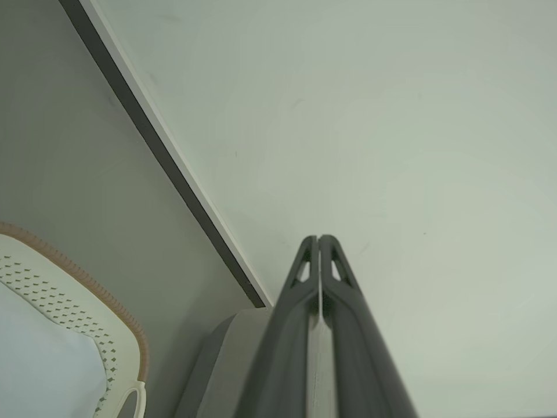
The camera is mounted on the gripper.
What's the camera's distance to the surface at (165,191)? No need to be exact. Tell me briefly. Close to 75 cm.
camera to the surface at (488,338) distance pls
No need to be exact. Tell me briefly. 91 cm, roughly.
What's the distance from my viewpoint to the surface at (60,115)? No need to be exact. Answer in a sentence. That's 55 cm.
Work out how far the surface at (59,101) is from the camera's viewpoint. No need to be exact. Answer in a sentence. It's 55 cm away.
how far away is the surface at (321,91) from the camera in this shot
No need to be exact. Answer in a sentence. It's roughly 58 cm from the lens.
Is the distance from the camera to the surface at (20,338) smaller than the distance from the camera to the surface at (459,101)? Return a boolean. True
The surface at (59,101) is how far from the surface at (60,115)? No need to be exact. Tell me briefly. 3 cm or so.
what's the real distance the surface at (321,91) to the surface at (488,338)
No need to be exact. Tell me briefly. About 103 cm apart.
